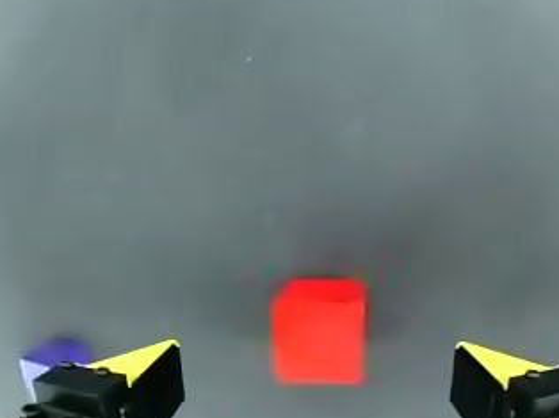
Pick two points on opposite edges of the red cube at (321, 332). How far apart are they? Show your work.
Physical size ≈ 3.0 cm
Endpoints: (271, 332), (362, 332)
Size in the image = 362 − 271 = 91 px
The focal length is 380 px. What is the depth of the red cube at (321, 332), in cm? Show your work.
Depth = focal length × physical size ÷ size in the image = 380 × 3.0 ÷ 91 = 12.5 cm
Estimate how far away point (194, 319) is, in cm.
15.4
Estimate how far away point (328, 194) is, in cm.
14.4
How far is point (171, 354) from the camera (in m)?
0.10
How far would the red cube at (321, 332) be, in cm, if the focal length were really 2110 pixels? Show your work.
Depth = focal length × physical size ÷ size in the image = 2110 × 3.0 ÷ 91 = 69.6 cm
